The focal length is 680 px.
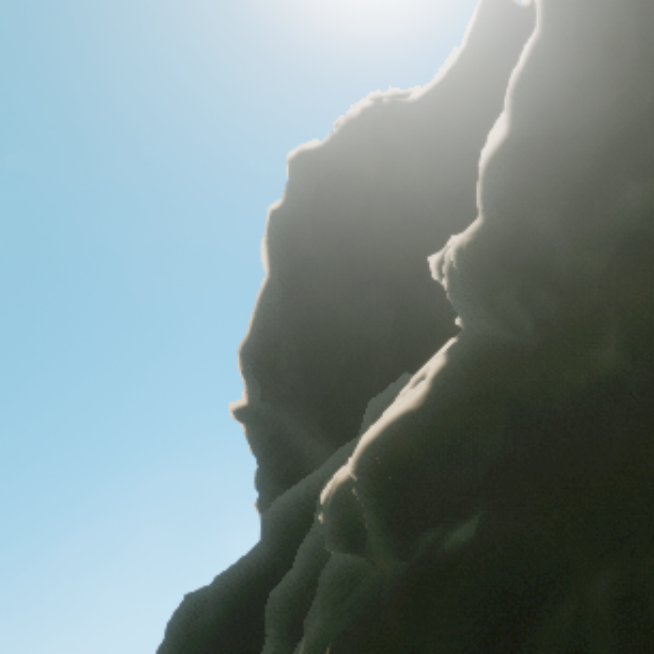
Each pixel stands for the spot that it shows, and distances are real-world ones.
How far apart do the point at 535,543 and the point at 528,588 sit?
1.95ft

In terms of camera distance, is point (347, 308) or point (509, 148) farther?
point (347, 308)

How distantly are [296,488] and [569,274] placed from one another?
1797 centimetres

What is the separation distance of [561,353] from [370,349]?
1183 inches

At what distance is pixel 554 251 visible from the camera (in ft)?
30.2

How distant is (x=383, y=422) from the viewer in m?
10.3

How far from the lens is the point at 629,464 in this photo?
9.24 m

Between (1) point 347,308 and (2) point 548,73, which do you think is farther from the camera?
(1) point 347,308

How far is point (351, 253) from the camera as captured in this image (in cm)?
3949

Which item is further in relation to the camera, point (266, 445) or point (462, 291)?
point (266, 445)

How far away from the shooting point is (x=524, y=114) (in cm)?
888

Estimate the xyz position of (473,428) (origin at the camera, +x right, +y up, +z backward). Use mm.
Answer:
(2202, -1445, -10167)

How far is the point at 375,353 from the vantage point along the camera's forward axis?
39.6 meters

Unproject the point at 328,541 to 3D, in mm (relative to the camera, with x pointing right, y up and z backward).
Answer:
(83, -3630, -12308)

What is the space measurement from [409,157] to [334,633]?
3265 cm

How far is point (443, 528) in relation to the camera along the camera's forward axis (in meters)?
10.6

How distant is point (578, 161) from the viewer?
27.1ft

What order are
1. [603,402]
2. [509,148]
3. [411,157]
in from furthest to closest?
[411,157]
[603,402]
[509,148]

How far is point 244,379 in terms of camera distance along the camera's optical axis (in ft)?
165

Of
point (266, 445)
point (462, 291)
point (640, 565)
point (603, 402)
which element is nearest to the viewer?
point (640, 565)

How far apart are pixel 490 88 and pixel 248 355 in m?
23.4

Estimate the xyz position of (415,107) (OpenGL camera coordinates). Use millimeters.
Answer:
(5749, 14033, -41867)

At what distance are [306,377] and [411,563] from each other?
99.0 ft
